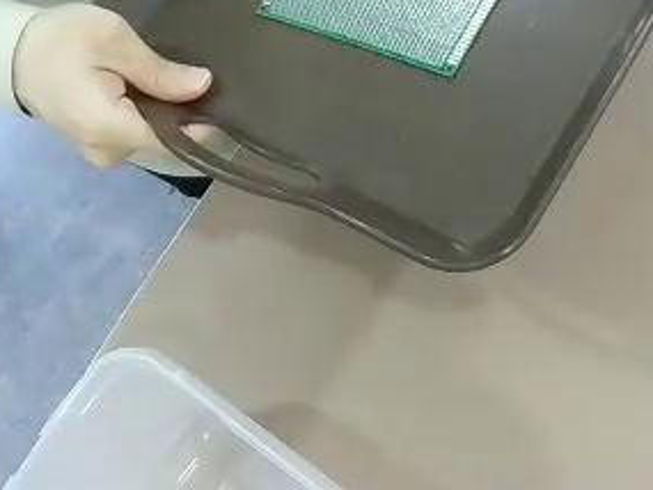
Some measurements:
Question: For this image, determine the depth of the surface at (131, 140). Tell me briefly.
Answer: Approximately 40.0 centimeters.

Question: What's the distance between the surface at (127, 17) and the surface at (500, 285)? Tell me briefly.
Answer: Best guess: 28.8 centimeters.

Question: Find the distance between the surface at (438, 447) and the camera. Tell me briefly.
Answer: Approximately 50.5 centimeters.

Question: Please give distance of the surface at (317, 305) from the surface at (612, 301). Answer in a sentence.
Answer: My estimate is 19.7 centimeters.

Question: Which sits closer to the camera, the surface at (317, 305) or the surface at (24, 307), in this frame? Answer in a sentence.
Answer: The surface at (317, 305) sits closer.

Question: Estimate how far from the lens the surface at (500, 285) is. Tell me briefly.
Answer: 53.1 centimeters, roughly.

Question: What is the distance between the camera and the surface at (127, 17)? Answer in a sentence.
Answer: It's roughly 45.8 centimeters from the lens.

